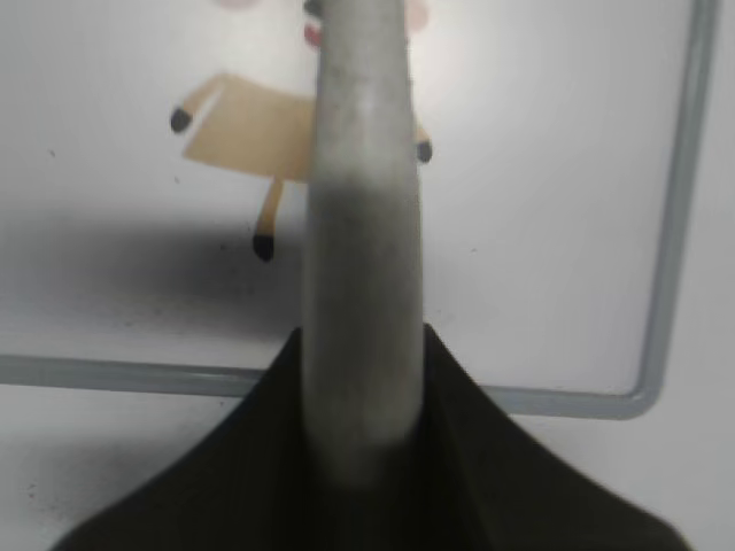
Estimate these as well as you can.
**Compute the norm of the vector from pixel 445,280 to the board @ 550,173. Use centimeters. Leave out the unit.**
4.2

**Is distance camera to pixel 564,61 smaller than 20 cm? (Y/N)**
Y.

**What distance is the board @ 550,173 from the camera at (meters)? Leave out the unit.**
0.158

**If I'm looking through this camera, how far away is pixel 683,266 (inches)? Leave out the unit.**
6.7

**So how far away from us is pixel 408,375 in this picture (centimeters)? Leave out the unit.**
7.8

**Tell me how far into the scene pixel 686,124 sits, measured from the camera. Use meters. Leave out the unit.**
0.160

